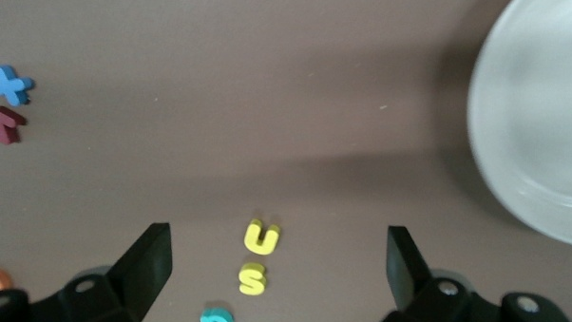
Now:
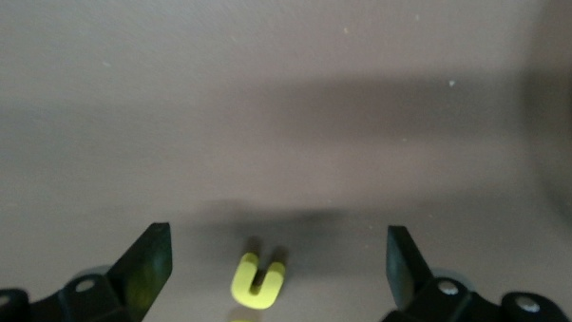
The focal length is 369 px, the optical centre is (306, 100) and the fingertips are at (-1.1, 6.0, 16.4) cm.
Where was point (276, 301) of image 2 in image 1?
[275, 250]
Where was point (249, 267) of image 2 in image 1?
[254, 228]
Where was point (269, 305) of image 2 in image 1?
[270, 252]
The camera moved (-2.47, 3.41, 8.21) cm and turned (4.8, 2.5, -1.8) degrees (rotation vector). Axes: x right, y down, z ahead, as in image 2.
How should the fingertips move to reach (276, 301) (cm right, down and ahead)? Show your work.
In image 1: (275, 250)
Lens distortion: small
Corrected for the turn = (275, 250) rotated by (-4.8, -2.5, 1.8) degrees = (252, 287)
Parallax in x = 252 - 276 = -24 px
Pixels from centre = 252 - 306 = -54 px
Depth = (focal length * move right - pixels from centre * move ahead) / parallax = (369 * (-2.47) - (-54) * 8.21) / (-24) = (-911.43 - (-443.34)) / (-24) = -468.09 / (-24) = 19.5 cm
Right of the camera: about -1.6 cm
Down from the camera: about 10.8 cm
Offset = (right, down, depth) - fingertips = (-1.6, 10.8, 19.5) - (-1.1, 6.0, 16.4) = (-0.5, 4.8, 3.1) cm
If I closed now, would that point be between the fingertips? no
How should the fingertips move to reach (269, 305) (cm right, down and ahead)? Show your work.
In image 1: (270, 252)
Lens distortion: small
Corrected for the turn = (270, 252) rotated by (-4.8, -2.5, 1.8) degrees = (246, 289)
Parallax in x = 246 - 269 = -23 px
Pixels from centre = 246 - 306 = -60 px
Depth = (focal length * move right - pixels from centre * move ahead) / parallax = (369 * (-2.47) - (-60) * 8.21) / (-23) = (-911.43 - (-492.6)) / (-23) = -418.83 / (-23) = 18.2 cm
Right of the camera = (x - centre x) * depth / focal length = (269 - 306) * 18.2 / 369 = -1.8 cm
Down from the camera = (y - centre y) * depth / focal length = (305 - 100) * 18.2 / 369 = 10.1 cm
Offset = (right, down, depth) - fingertips = (-1.8, 10.1, 18.2) - (-1.1, 6.0, 16.4) = (-0.7, 4.1, 1.8) cm
If I closed now, would that point be between the fingertips? no
